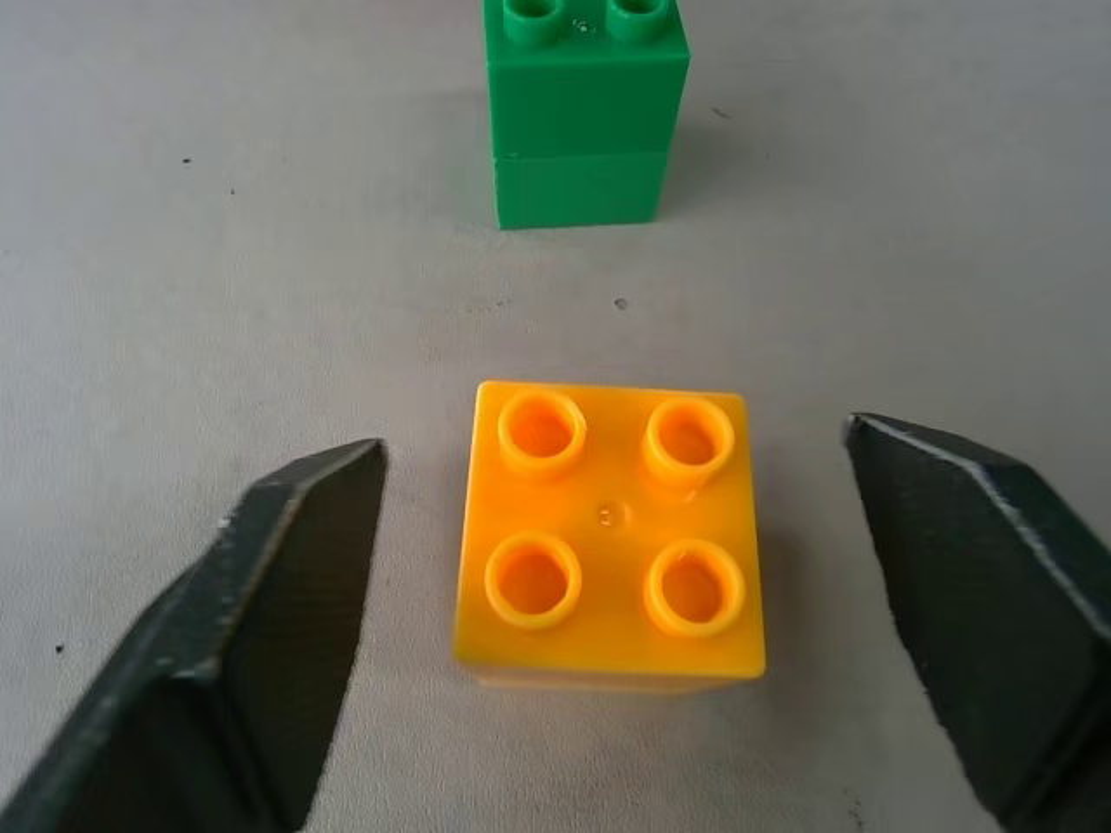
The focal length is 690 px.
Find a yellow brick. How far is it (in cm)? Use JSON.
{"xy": [610, 537], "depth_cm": 8.7}
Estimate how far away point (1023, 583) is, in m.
0.064
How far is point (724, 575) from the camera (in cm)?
8.3
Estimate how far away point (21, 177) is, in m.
0.139
